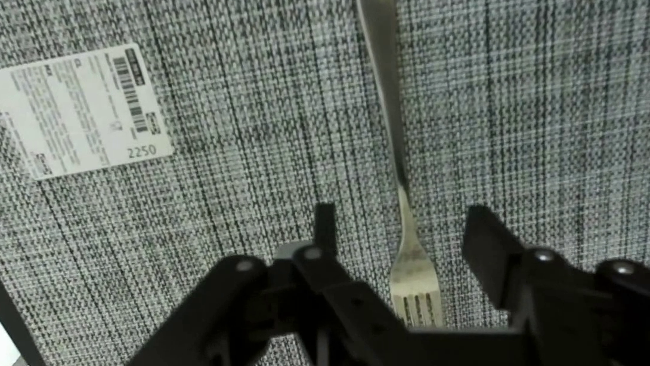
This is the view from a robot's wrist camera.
the surface at [593, 306] → the grey woven placemat at [244, 147] length (centimetres) ... 12.6
distance camera to the surface at [173, 174] (centimetres) ... 17.8
the surface at [418, 335] or the surface at [564, 157] in front ... surface at [418, 335]
silver fork pixel ... [389, 88]
white label (x, y) ... [80, 112]
